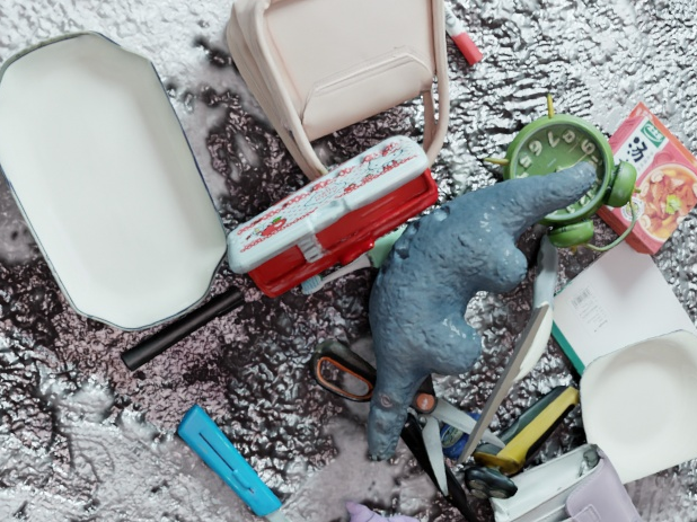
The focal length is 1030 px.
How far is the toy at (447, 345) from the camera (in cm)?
101.6
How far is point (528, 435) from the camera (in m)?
1.123
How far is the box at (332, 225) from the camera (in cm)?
96.1
